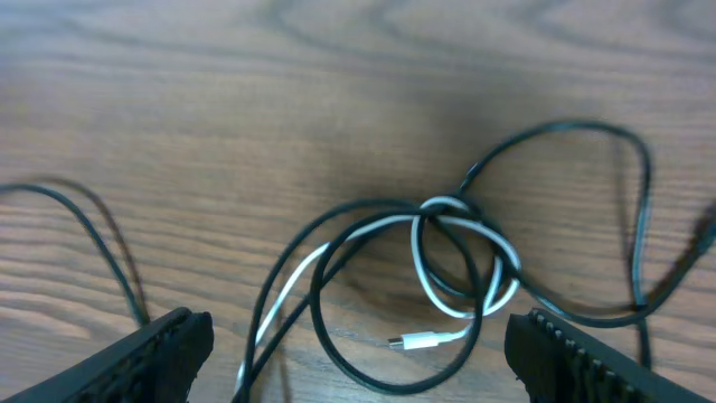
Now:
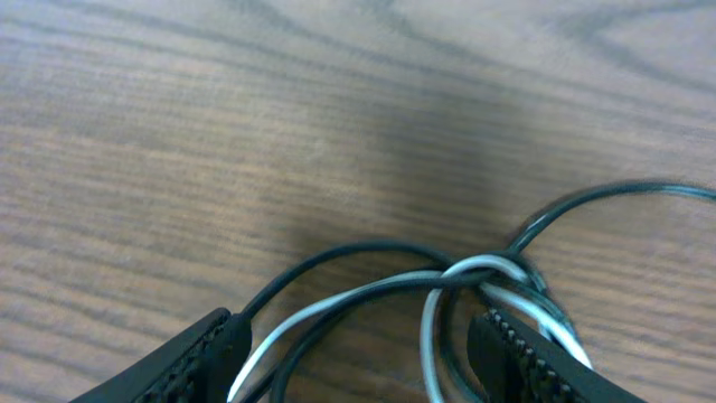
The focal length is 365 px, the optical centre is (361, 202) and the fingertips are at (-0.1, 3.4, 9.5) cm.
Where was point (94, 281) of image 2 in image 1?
[206, 223]
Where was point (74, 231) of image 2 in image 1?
[189, 195]
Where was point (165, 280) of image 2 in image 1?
[249, 218]
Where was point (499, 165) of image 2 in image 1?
[466, 123]
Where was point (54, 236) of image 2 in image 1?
[177, 199]
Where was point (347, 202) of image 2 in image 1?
[360, 158]
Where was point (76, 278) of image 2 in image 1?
[196, 222]
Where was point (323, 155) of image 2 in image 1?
[342, 129]
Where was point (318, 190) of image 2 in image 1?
[340, 152]
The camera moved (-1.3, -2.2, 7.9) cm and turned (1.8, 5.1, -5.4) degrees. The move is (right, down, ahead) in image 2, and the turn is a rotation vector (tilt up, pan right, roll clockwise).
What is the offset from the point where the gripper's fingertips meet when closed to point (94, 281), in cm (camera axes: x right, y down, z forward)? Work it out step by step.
Match in image 1: (206, 223)
Lens distortion: small
With the camera's turn undone = (206, 223) rotated by (-1.8, -5.1, 5.4) degrees = (164, 219)
Parallax in x = 164 - 94 = 70 px
Pixels from centre = 164 - 361 = -197 px
Depth = (focal length · move right - pixels from centre · move ahead) / parallax = (365 · (-1.3) - (-197) · 7.9) / 70 = (-474.5 - (-1556.3)) / 70 = 1081.8 / 70 = 15.5 cm
Right of the camera ≈ -11.5 cm
Down from the camera ≈ 3.4 cm
Offset = (right, down, depth) - fingertips = (-11.5, 3.4, 15.5) - (-0.1, 3.4, 9.5) = (-11.4, 0.0, 6.0) cm
Is that point where the fingertips would close? no
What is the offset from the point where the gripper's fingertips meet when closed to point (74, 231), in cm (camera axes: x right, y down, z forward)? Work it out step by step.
Match in image 1: (189, 195)
Lens distortion: small
With the camera's turn undone = (189, 195) rotated by (-1.8, -5.1, 5.4) degrees = (149, 188)
Parallax in x = 149 - 74 = 75 px
Pixels from centre = 149 - 361 = -212 px
Depth = (focal length · move right - pixels from centre · move ahead) / parallax = (365 · (-1.3) - (-212) · 7.9) / 75 = (-474.5 - (-1674.8)) / 75 = 1200.3 / 75 = 16.0 cm
Right of the camera ≈ -12.8 cm
Down from the camera ≈ 1.3 cm
Offset = (right, down, depth) - fingertips = (-12.8, 1.3, 16.0) - (-0.1, 3.4, 9.5) = (-12.7, -2.1, 6.5) cm
Is that point where the fingertips would close? no
